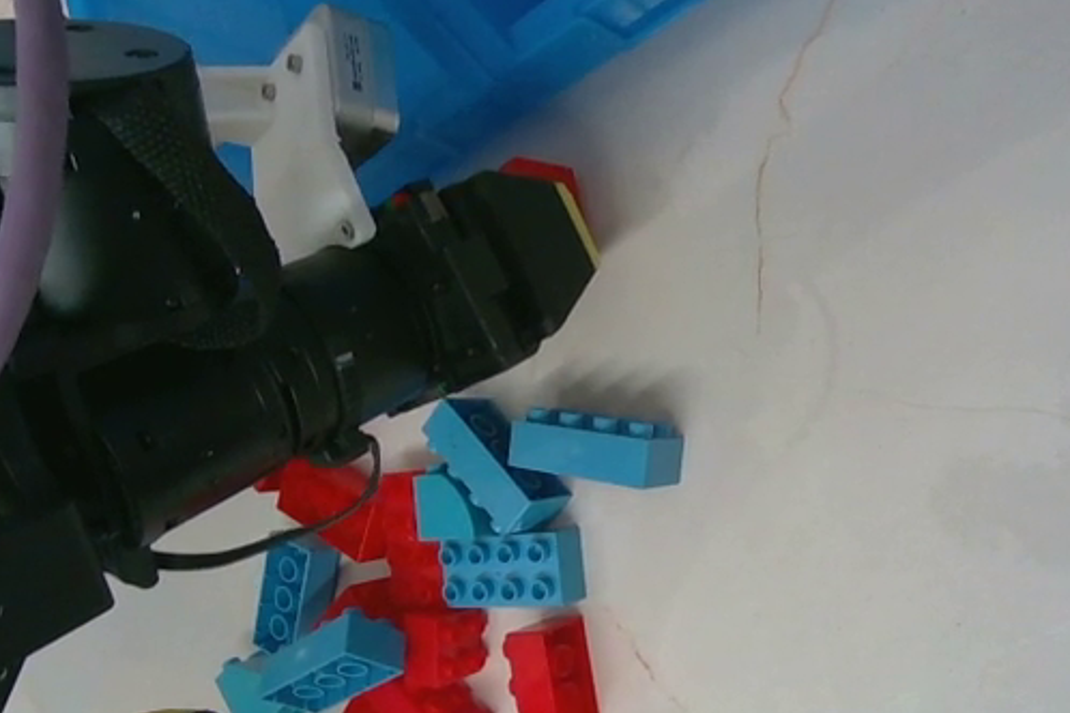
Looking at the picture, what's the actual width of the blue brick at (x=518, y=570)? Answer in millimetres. 30 millimetres
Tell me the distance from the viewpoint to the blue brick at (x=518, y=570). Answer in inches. 14.2 inches
